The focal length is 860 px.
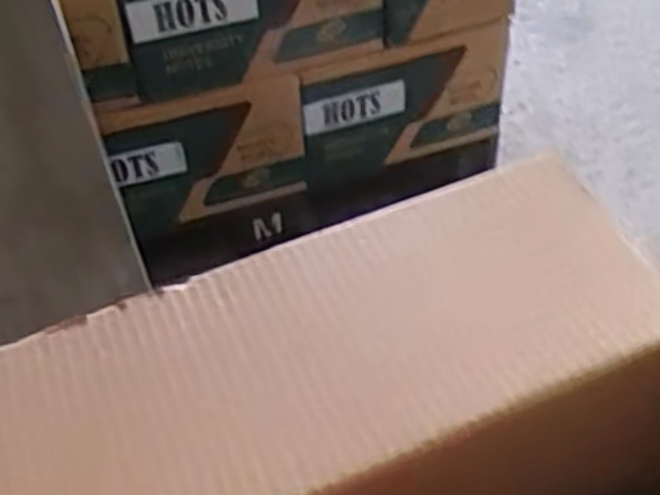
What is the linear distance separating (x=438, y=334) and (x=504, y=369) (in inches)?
1.72

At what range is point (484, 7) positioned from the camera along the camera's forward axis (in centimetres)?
158.7

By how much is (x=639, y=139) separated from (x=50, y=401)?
1803 mm

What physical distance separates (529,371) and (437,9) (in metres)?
1.20

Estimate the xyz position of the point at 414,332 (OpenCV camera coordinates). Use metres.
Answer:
(0.049, 0.049, 0.503)

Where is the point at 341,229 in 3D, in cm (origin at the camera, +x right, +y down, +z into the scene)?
(0.8, -1.2, 56.2)

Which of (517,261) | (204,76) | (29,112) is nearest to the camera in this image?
(517,261)

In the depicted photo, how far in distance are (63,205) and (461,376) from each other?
853 mm

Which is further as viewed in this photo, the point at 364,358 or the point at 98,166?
the point at 98,166

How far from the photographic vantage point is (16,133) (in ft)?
3.62

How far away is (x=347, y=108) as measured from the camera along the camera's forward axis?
5.426ft

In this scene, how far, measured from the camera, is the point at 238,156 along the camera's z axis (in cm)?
164.9

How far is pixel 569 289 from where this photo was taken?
50.8cm

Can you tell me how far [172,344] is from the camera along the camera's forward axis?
1.694ft

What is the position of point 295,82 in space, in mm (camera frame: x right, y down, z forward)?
(-63, -304, 1566)

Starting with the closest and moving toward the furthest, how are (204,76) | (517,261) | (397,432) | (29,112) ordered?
1. (397,432)
2. (517,261)
3. (29,112)
4. (204,76)

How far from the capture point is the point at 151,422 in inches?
19.09

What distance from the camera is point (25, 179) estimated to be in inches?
45.29

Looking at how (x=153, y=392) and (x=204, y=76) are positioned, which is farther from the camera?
(x=204, y=76)

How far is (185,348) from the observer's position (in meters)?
0.52

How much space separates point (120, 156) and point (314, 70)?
38.2 centimetres

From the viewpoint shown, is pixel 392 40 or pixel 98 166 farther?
pixel 392 40

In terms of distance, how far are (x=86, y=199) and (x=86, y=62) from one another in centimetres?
32.6
